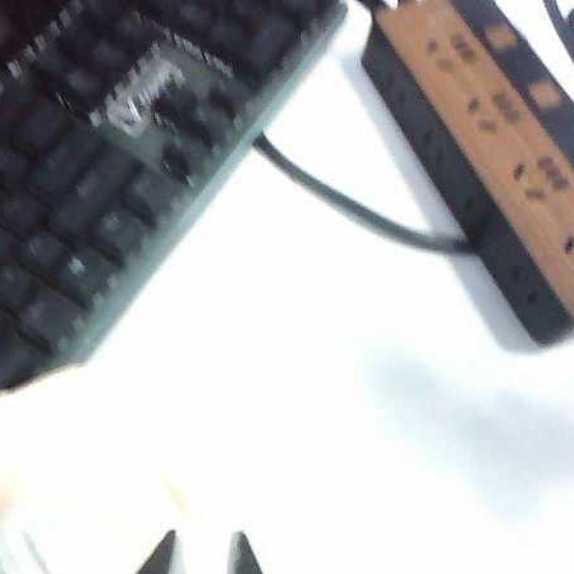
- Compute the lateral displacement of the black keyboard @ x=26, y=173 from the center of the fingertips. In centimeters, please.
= left: 9.7
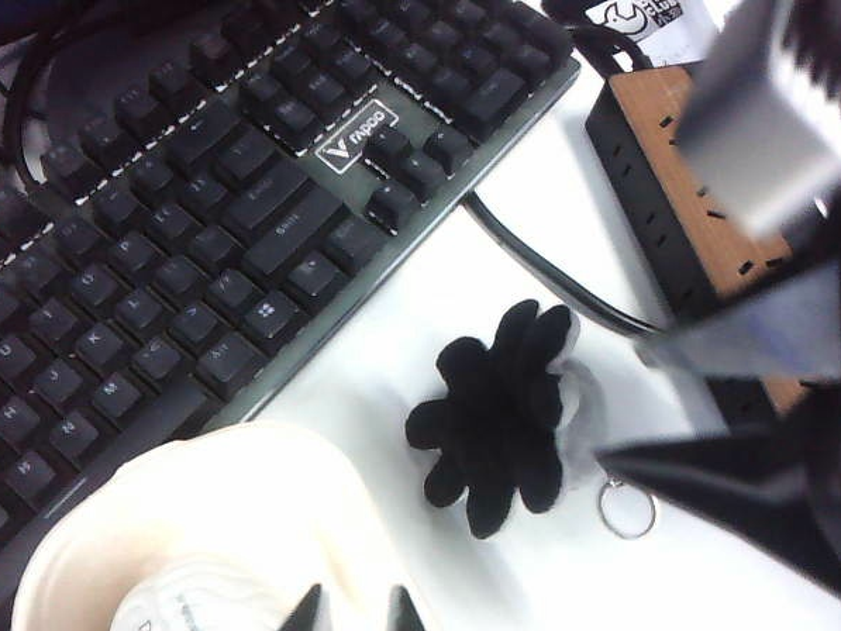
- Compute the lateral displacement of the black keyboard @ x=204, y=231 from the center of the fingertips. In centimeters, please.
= left: 8.0
